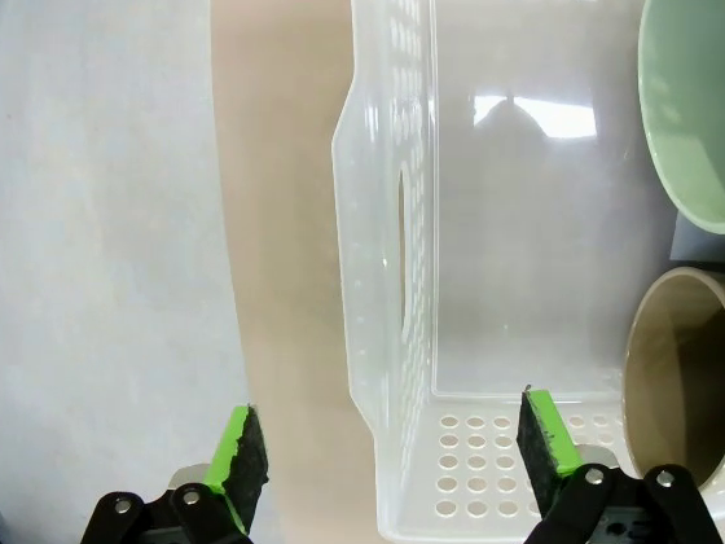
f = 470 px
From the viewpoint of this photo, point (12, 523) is 2158 mm away.
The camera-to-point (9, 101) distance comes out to 930 mm.
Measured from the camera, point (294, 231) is 197 mm away.
